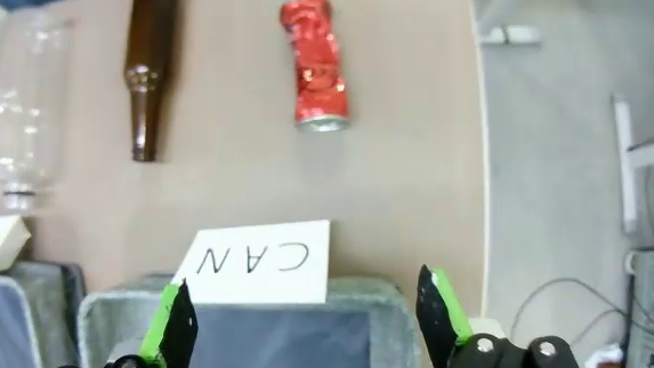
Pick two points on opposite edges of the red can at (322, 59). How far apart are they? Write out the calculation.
True size: about 4.4 cm
Opposite edges: (294, 64), (341, 57)
Size in the image = sqrt((341 - 294)^2 + (64 - 57)^2) = 48 px
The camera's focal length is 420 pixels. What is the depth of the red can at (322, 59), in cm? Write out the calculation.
Depth = focal length * true size / size in the image = 420 * 4.4 / 48 = 38.5 cm
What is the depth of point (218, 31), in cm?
42.6
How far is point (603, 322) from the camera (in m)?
1.108
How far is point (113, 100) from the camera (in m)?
0.438
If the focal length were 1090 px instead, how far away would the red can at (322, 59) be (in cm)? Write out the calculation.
Depth = focal length * true size / size in the image = 1090 * 4.4 / 48 = 99.9 cm
